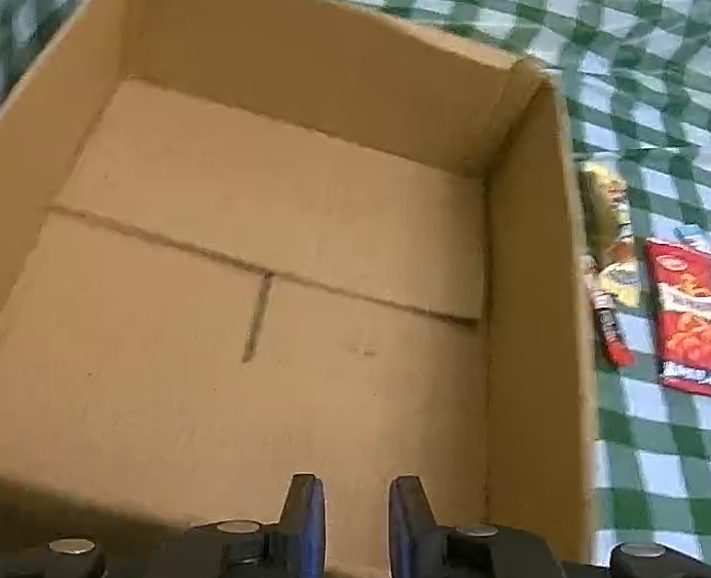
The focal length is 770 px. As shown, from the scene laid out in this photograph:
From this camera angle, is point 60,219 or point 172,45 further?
point 172,45

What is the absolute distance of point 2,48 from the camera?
428 millimetres

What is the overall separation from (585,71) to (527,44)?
62 mm

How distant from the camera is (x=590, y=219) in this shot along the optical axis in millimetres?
586

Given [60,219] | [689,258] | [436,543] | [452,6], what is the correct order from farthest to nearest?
1. [452,6]
2. [689,258]
3. [60,219]
4. [436,543]

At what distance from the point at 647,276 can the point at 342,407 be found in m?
0.300

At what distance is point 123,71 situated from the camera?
49.8 centimetres

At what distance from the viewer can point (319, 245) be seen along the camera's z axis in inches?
18.23

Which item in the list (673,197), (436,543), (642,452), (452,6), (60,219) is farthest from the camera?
(452,6)

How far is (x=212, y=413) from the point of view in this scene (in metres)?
0.374

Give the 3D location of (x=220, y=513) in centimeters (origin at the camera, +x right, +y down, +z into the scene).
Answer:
(-6.3, 10.4, 34.1)

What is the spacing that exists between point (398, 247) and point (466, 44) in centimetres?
13.7

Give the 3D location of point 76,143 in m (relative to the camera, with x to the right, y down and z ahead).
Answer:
(-0.171, -0.090, 0.442)

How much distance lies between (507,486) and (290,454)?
10.7cm

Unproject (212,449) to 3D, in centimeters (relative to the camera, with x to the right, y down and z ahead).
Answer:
(-7.0, 7.8, 36.1)

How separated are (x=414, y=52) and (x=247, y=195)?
13.9cm

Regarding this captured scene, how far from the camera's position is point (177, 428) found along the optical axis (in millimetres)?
364

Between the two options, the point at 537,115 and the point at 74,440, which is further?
the point at 537,115

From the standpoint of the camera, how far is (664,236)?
605 mm

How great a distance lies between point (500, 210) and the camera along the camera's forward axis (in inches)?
19.19

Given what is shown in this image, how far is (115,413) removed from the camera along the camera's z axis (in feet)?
1.177

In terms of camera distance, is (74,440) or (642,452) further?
(642,452)

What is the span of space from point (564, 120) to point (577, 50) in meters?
0.308
